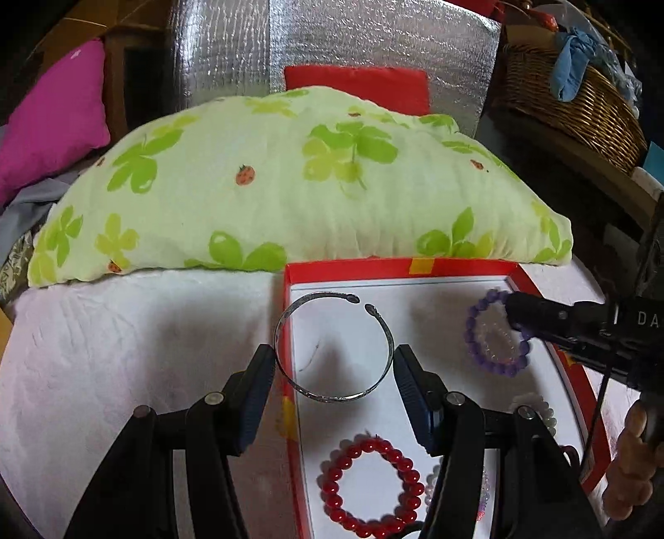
<question>hey which is further back, the surface at <336, 375> or the surface at <467, 275>
[A] the surface at <336, 375> [B] the surface at <467, 275></question>
<answer>[B]</answer>
<question>Could you check if the surface at <240, 171> is closer to the camera than 10 cm?
[A] Yes [B] No</question>
<answer>[B]</answer>
<question>How much distance separates the camera from the surface at <408, 426>?
[A] 21.6 cm [B] 14.4 cm</question>
<answer>[B]</answer>
<question>Which one is more distant from the lens: the surface at <357, 241> or the surface at <496, 376>?
[A] the surface at <496, 376> [B] the surface at <357, 241></question>
<answer>[B]</answer>
<question>What's the distance to the surface at <302, 160> from the camera position?
[A] 9.0 cm [B] 13.9 cm [C] 21.4 cm</question>
<answer>[C]</answer>
<question>Estimate the distance that separates the surface at <496, 376> and the surface at <467, 275>.
[A] 11.8 cm [B] 5.6 cm</question>
<answer>[A]</answer>
